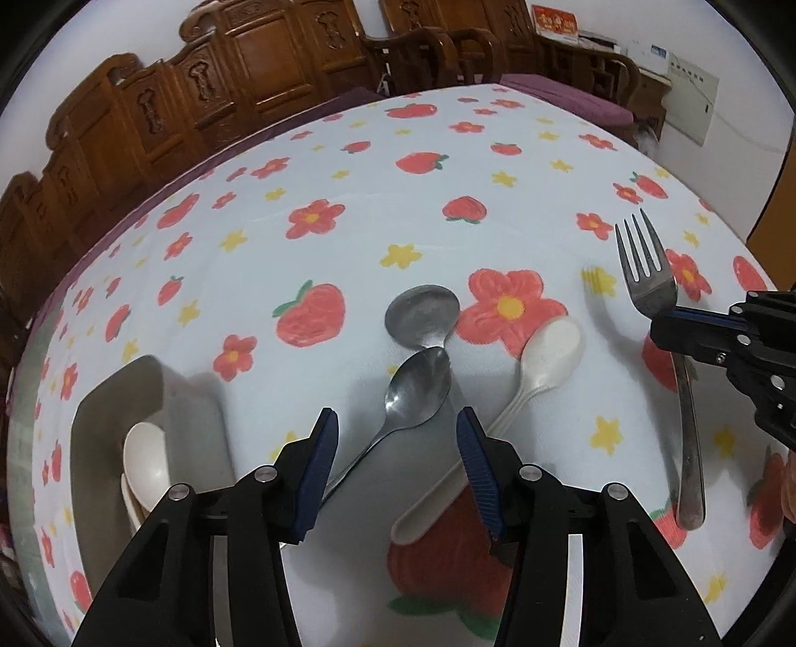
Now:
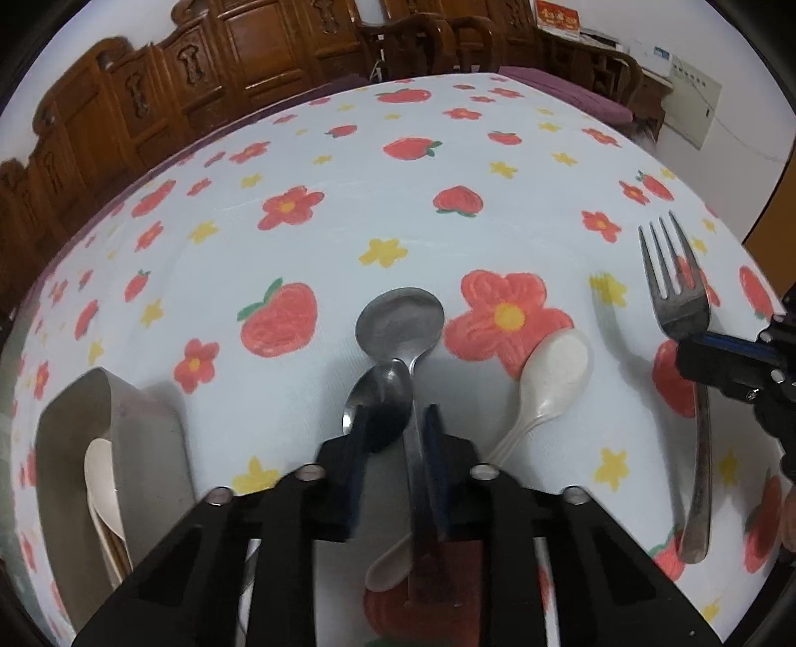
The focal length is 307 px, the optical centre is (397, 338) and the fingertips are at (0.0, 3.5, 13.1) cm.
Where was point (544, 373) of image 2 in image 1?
[541, 352]
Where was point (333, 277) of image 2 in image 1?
[358, 278]
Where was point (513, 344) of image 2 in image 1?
[514, 329]
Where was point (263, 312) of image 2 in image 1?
[296, 309]
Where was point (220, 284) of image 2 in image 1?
[254, 287]
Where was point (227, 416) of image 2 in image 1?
[265, 398]
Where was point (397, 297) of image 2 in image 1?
[419, 293]
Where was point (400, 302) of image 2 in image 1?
[423, 297]
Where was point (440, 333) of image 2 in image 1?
[455, 322]
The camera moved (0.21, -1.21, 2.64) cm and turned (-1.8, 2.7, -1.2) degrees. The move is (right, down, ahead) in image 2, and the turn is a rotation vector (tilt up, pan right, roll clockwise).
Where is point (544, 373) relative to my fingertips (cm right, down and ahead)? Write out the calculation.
Same point in image 1: (541, 352)
Lens distortion: too large to triangulate
Depth by eye ≈ 12.3 cm
Right of the camera ≈ 6.4 cm
Down from the camera ≈ 1.5 cm
From the fingertips = (right, down, depth) - fingertips = (6.4, 1.5, 12.3) - (0.0, 3.5, 13.1) = (6.4, -2.0, -0.8) cm
Between the fingers? no
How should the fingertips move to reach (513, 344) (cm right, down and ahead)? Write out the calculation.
Same point in image 1: (514, 329)
Lens distortion: small
With the camera's turn undone = (514, 329) rotated by (1.8, -2.7, 1.2) degrees = (498, 322)
Disparity in y = 322 - 344 = -22 px
Pixels from centre = 322 - 338 = -16 px
Depth = (focal length * move down - pixels from centre * move ahead) / disparity = (307 * (-1.21) - (-16) * 2.64) / (-22) = (-371.47 - (-42.24)) / (-22) = -329.23 / (-22) = 15.0 cm
Right of the camera ≈ 6.0 cm
Down from the camera ≈ 0.3 cm
From the fingertips = (right, down, depth) - fingertips = (6.0, 0.3, 15.0) - (0.0, 3.5, 13.1) = (6.0, -3.2, 1.9) cm
Between the fingers? no
